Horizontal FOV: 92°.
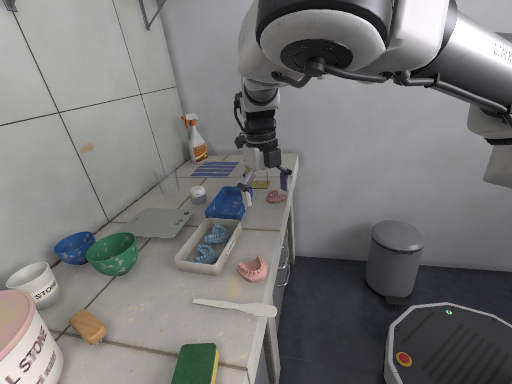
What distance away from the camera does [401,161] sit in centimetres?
128.3

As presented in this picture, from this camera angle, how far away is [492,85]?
0.821ft

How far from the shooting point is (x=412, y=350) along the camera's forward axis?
88.9cm

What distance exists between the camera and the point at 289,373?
109.3 centimetres

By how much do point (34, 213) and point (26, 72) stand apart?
0.38 metres

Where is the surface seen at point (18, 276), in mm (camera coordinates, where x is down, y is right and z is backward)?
(202, -567, -595)

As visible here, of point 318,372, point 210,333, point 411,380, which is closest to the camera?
point 210,333

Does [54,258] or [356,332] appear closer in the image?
[54,258]

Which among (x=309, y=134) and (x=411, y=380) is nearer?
(x=411, y=380)

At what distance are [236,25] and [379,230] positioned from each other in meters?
1.23

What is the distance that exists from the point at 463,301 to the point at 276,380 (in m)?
1.06

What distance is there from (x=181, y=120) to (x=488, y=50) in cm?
137.3

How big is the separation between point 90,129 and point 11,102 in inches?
8.91

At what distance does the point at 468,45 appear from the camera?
0.21 m

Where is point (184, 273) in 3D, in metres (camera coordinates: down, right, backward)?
(0.215, -0.188, -0.656)

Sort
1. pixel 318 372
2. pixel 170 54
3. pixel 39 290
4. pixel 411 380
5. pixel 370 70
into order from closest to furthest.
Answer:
pixel 370 70, pixel 39 290, pixel 411 380, pixel 318 372, pixel 170 54

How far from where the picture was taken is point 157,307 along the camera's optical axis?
1.868 ft

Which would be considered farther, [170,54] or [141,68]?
[170,54]

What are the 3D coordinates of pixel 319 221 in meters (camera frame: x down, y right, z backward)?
(0.185, 0.399, -1.564)

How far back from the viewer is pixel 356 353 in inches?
44.74

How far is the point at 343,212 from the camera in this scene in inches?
58.93

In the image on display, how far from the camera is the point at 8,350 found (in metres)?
0.36

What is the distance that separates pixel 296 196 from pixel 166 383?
119.9 cm
